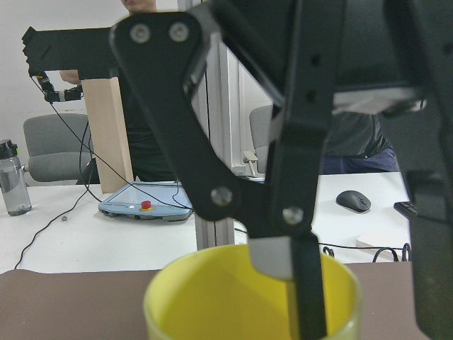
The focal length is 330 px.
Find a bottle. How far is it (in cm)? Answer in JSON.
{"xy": [16, 197], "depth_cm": 102.9}
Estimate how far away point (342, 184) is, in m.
1.17
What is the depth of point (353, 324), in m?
0.10
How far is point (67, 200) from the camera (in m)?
1.13
